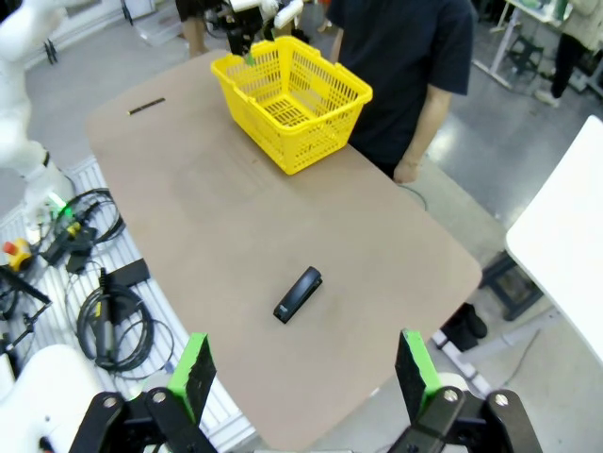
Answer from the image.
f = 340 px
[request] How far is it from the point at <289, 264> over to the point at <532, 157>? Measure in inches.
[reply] Approx. 99.5 in.
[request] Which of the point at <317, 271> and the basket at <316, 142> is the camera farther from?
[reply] The basket at <316, 142>.
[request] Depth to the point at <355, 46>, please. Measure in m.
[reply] Approx. 0.867 m.
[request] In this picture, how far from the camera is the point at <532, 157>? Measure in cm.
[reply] Approx. 226.2 cm.
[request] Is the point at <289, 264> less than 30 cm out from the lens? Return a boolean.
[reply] False
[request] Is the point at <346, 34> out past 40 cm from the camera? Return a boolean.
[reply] True
